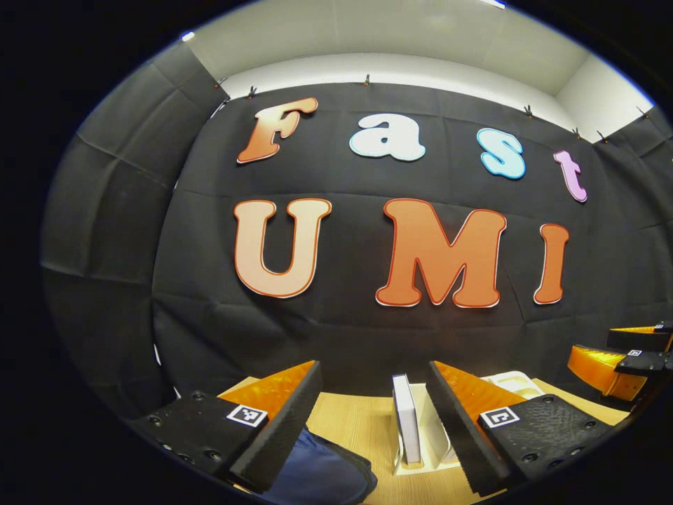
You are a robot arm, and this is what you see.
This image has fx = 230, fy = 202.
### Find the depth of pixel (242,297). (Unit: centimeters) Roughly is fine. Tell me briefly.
Around 66 centimetres.

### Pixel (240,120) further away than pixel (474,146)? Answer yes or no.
yes

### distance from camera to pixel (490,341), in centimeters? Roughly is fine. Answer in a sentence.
It's 52 centimetres away.

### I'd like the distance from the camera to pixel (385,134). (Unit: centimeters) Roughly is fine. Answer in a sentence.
It's about 62 centimetres away.

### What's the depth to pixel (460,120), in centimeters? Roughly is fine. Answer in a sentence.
I'd estimate 58 centimetres.

